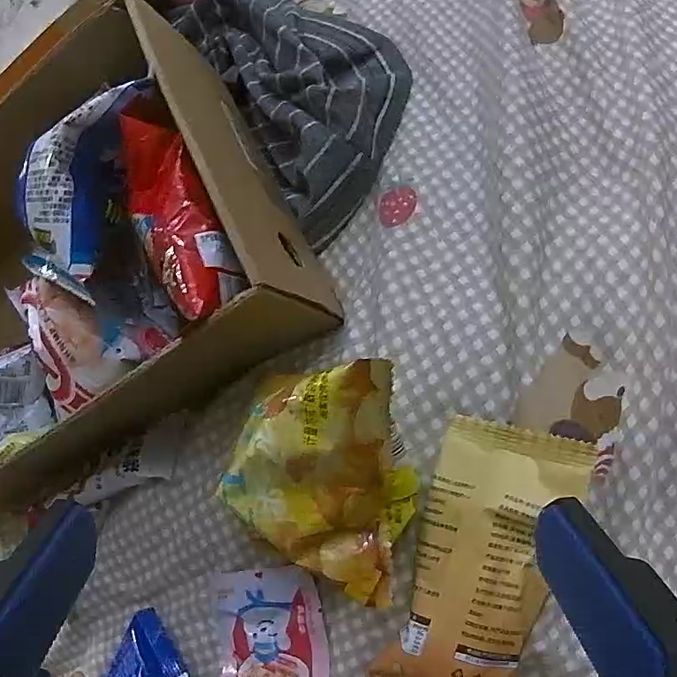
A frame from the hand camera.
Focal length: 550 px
direction to move the tan sachet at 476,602 to reach the red bag at 186,247, left or right: left
To reach the red bag at 186,247, the yellow chip bag at 315,474 would have to move horizontally in the image, toward the left.
Considering only the image's vertical axis, the way the red bag at 186,247 lies from the yellow chip bag at 315,474 is up.
In this shot, the vertical image direction of the yellow chip bag at 315,474 with respect to the tan sachet is up.
